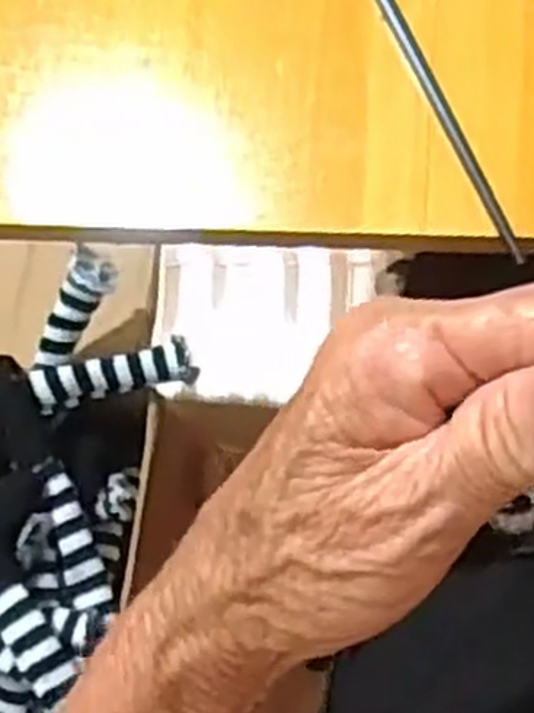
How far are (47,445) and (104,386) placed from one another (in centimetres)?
4.8

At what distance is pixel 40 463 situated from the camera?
1.995ft

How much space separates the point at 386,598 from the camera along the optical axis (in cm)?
21.3

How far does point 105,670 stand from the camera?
0.249 metres

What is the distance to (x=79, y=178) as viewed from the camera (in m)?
0.390

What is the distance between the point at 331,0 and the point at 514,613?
9.09 inches

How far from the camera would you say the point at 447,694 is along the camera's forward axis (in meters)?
0.367

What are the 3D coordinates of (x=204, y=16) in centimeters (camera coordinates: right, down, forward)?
(-2.1, -12.0, 39.9)

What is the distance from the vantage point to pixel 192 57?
15.59 inches

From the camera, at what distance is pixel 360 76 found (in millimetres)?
381

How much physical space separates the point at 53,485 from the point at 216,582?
0.387 metres

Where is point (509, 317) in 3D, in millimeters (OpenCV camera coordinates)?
(49, -8, 207)

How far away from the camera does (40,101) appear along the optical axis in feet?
1.311

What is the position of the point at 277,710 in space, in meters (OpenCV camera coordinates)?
(0.004, 0.167, 0.471)

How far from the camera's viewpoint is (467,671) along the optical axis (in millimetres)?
366
